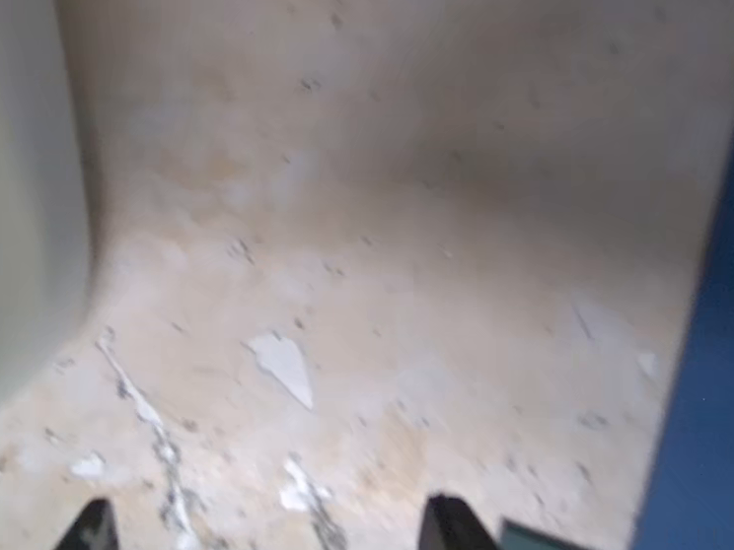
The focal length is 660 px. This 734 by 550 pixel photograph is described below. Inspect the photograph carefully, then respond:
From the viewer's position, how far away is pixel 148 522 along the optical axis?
0.180 m

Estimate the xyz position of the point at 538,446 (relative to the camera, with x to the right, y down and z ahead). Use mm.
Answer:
(35, 33, 161)

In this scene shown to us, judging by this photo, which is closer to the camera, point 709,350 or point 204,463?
point 709,350

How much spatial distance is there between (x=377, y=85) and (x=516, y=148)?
0.032 m

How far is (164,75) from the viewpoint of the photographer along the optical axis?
0.153 metres

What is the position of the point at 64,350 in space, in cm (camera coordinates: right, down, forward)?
(-8.2, 1.9, 17.2)

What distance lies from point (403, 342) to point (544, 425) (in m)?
0.033

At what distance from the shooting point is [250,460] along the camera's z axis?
0.171 meters

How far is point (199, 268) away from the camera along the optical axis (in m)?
0.162

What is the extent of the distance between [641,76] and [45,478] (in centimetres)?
17.4

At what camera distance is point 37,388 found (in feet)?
0.579

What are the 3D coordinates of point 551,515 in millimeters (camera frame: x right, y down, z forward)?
(37, 47, 164)

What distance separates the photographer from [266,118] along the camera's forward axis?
15.2 cm

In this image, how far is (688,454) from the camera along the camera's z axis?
15.7cm

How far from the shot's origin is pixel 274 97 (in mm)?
151

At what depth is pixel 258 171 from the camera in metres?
0.155

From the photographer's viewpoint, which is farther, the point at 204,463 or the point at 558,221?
the point at 204,463

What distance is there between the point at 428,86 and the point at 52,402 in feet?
0.413

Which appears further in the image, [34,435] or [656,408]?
[34,435]

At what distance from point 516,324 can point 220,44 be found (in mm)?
89

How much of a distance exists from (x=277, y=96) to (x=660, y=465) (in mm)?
108
